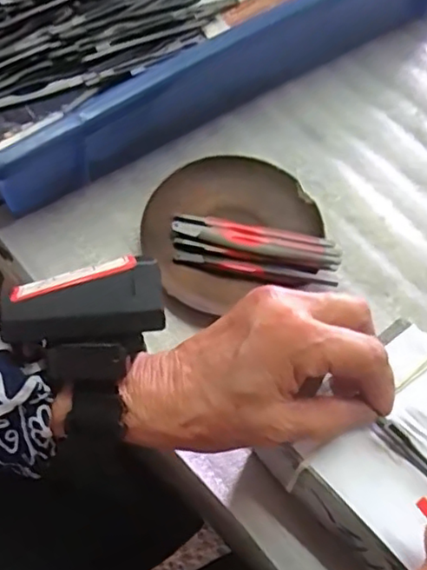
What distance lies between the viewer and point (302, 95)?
1.595ft

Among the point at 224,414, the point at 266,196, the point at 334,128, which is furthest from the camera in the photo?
the point at 334,128

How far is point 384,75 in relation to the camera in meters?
0.498

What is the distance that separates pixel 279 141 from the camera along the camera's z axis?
46.3cm

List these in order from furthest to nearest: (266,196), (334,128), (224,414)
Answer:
(334,128) > (266,196) > (224,414)

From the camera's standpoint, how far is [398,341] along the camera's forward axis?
33.5 centimetres

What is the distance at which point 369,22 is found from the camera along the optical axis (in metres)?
0.486

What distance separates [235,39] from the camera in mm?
405

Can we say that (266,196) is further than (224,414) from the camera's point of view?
Yes

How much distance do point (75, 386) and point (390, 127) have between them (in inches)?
12.78

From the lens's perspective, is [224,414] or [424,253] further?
[424,253]

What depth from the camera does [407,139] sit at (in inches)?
18.76

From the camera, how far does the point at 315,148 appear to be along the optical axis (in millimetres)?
465

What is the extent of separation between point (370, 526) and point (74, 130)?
267 millimetres

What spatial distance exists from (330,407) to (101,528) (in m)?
0.220

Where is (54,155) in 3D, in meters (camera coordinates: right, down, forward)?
(-0.096, -0.075, 0.376)

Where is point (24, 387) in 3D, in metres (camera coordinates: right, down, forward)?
(-0.080, 0.044, 0.254)

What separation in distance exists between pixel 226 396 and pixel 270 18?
25.6cm

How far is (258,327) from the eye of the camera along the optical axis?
0.269m

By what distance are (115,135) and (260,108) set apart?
0.129 m

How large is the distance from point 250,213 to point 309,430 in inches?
7.35

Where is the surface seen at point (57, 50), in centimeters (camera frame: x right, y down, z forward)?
(-11.3, -16.3, 46.1)
